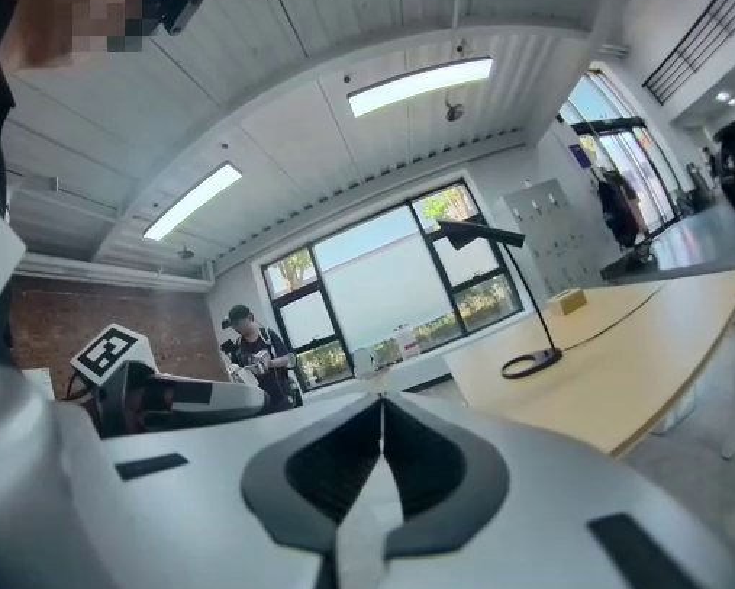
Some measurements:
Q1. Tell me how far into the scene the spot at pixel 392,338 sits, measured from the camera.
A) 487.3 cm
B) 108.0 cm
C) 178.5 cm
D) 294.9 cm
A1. D

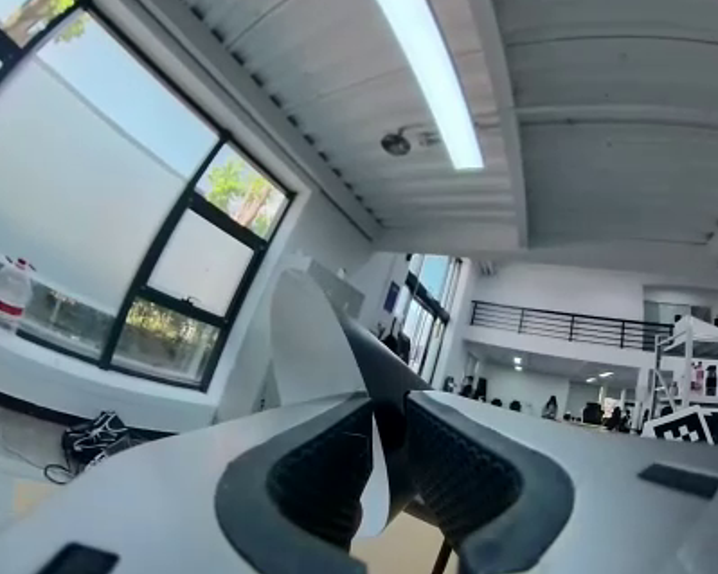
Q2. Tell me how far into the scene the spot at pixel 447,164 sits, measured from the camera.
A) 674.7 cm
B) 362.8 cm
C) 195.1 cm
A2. C

